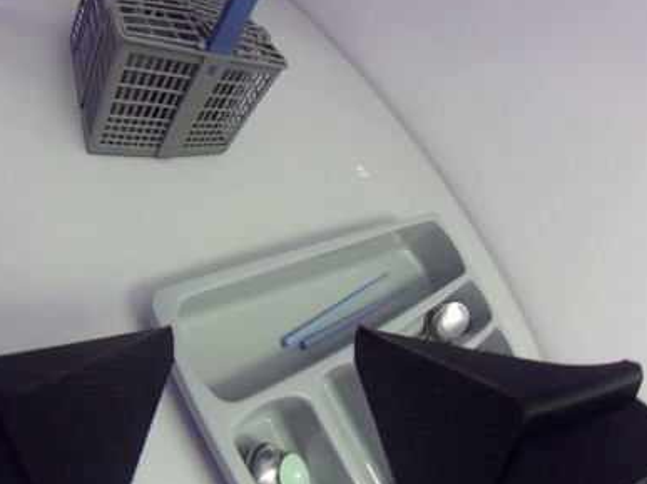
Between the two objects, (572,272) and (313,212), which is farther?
(572,272)

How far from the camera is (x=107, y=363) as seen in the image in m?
0.064

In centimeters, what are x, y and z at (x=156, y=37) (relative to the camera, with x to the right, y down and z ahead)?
(-10.6, -13.7, 20.7)

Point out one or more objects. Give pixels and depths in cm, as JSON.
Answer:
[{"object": "organizer", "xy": [249, 317], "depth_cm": 28.1}]

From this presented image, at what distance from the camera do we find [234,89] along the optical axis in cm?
28.5

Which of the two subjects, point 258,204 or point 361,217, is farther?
point 361,217

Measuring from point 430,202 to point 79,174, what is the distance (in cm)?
51.9

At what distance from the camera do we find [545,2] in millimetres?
516

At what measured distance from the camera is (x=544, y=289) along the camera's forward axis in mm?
618

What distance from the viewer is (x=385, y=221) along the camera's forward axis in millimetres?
489

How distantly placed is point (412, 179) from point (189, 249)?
43.7 centimetres

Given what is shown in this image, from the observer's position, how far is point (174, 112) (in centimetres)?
26.9

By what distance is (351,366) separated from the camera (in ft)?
0.862

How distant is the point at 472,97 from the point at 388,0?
1.008ft

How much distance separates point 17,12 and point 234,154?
13.77 inches

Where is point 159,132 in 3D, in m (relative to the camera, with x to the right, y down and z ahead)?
(-0.132, -0.091, 0.283)

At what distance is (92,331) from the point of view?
0.201 metres

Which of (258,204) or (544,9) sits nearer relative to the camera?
(258,204)
